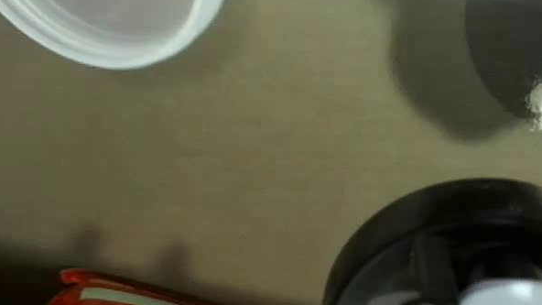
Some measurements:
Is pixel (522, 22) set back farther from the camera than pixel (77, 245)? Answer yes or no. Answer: no
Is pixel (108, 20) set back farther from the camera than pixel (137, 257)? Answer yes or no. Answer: no
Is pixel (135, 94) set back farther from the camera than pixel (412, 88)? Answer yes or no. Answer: yes
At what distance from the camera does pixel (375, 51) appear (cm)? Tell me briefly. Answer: Estimated at 44.6 cm.
